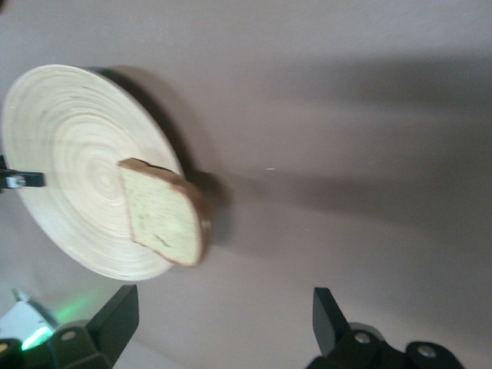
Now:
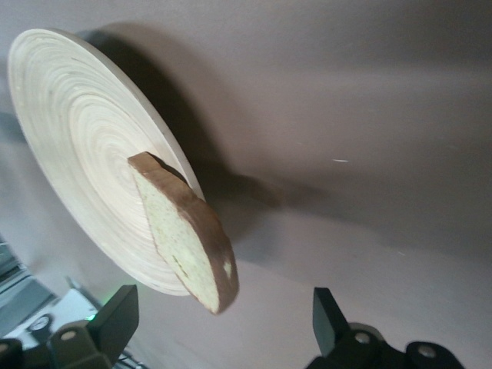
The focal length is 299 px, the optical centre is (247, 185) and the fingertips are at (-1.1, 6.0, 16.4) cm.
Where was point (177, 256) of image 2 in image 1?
[160, 231]
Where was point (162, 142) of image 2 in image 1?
[154, 146]
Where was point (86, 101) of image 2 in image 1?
[80, 119]
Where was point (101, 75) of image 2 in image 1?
[108, 99]
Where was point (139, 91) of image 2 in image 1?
[144, 109]
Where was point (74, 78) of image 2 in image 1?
[75, 101]
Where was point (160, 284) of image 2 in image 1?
[130, 273]
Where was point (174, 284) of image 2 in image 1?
[146, 269]
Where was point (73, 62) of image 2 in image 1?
[81, 89]
